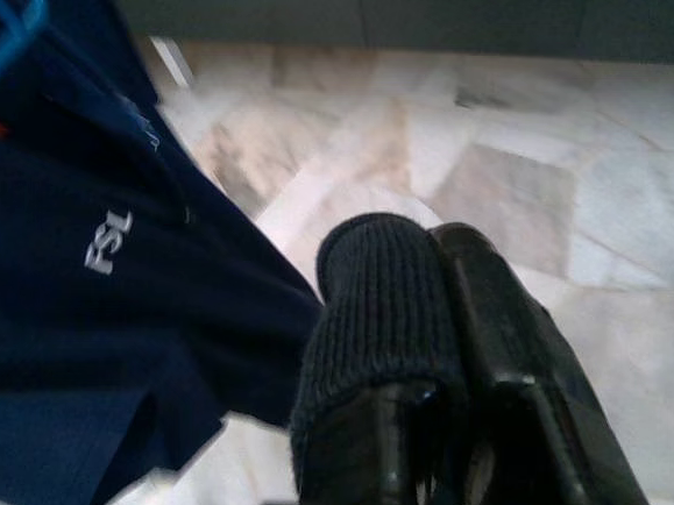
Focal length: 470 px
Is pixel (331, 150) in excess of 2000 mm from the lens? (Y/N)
N
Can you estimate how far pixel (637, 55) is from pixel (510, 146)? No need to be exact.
273 mm
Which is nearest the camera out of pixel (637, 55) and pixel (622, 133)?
Pixel (637, 55)
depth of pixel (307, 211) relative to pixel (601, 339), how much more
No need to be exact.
229 mm
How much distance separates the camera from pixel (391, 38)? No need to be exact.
856 mm
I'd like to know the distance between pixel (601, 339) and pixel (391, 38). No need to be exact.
639 mm
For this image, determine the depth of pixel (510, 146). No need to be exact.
957 mm
